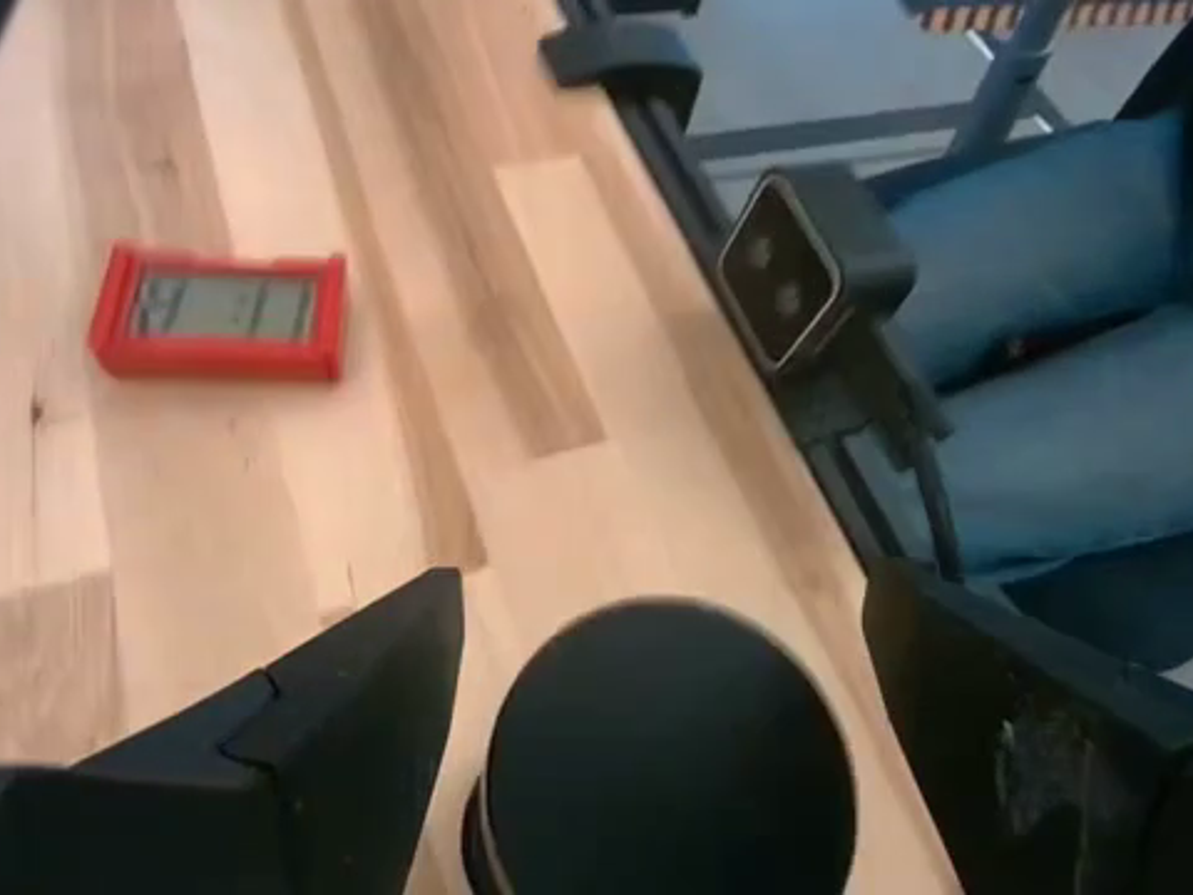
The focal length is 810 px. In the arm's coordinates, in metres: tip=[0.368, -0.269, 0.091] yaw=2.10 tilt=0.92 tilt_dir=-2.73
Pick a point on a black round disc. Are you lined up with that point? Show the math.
Black round disc: pixel (659, 759)
Spot straight below the gripper: (676, 595)
Error right in the picture: about -0.004 m
Error up in the picture: about -0.023 m
Picture right, in the arm's axes = (cos(yaw), sin(yaw)) = (cos(2.10), sin(2.10)) = (-0.505, 0.863)
Picture up, in the arm's axes = (-sin(yaw), cos(yaw)) = (-0.863, -0.505)
Move = error right * picture right + error up * picture up = -0.004 * (-0.505, 0.863) + (-0.023) * (-0.863, -0.505) = (0.022, 0.008) m
New position = tip + move = (0.368, -0.269) + (0.022, 0.008) = (0.390, -0.261) m
Length of the move = sqrt(0.022^2 + 0.008^2) = 0.023 m
Lined up (within 0.02 m)? 0.023 >= 0.02, so no
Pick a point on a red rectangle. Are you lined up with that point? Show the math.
Red rectangle: pixel (219, 312)
Spot straight below the gripper: (676, 595)
Error right in the picture: about -0.105 m
Error up in the picture: about 0.109 m
Picture right, in the arm's axes = (cos(yaw), sin(yaw)) = (cos(2.10), sin(2.10)) = (-0.505, 0.863)
Picture up, in the arm's axes = (-sin(yaw), cos(yaw)) = (-0.863, -0.505)
Move = error right * picture right + error up * picture up = -0.105 * (-0.505, 0.863) + 0.109 * (-0.863, -0.505) = (-0.041, -0.146) m
New position = tip + move = (0.368, -0.269) + (-0.041, -0.146) = (0.327, -0.415) m
Length of the move = sqrt((-0.041)^2 + (-0.146)^2) = 0.152 m
Lined up (within 0.02 m)? 0.152 >= 0.02, so no
